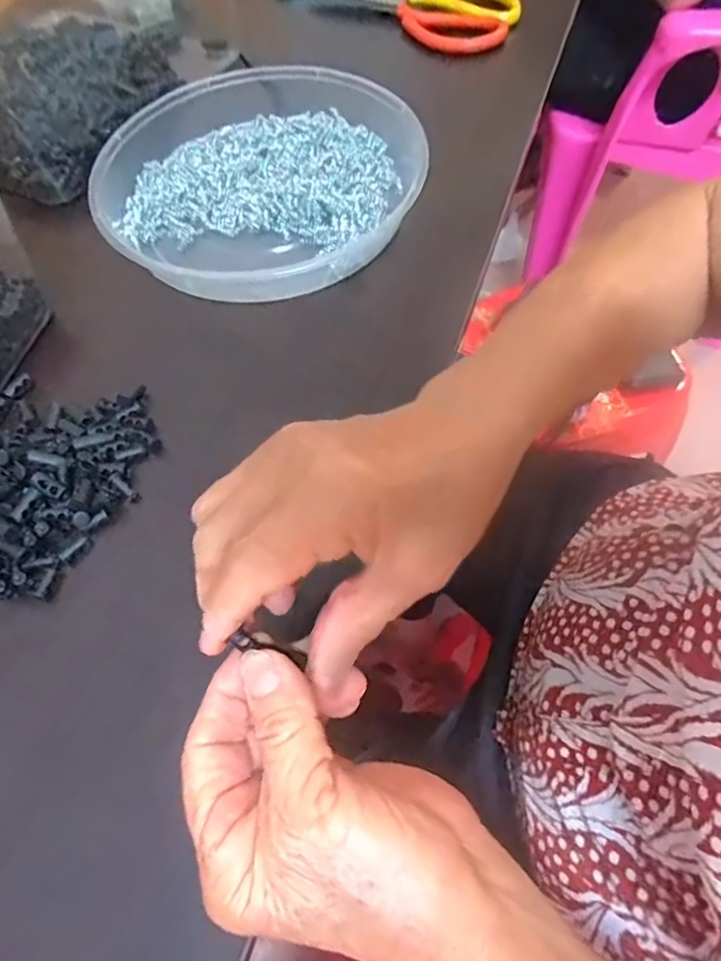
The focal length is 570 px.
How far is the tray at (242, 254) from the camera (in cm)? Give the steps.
Edges: (89, 183), (425, 183)
Real size: about 24.8 cm
Size in the image = 425 - 89 = 336 px
Distance = focal length * real size / size in the image = 570 * 24.8 / 336 = 42.1 cm
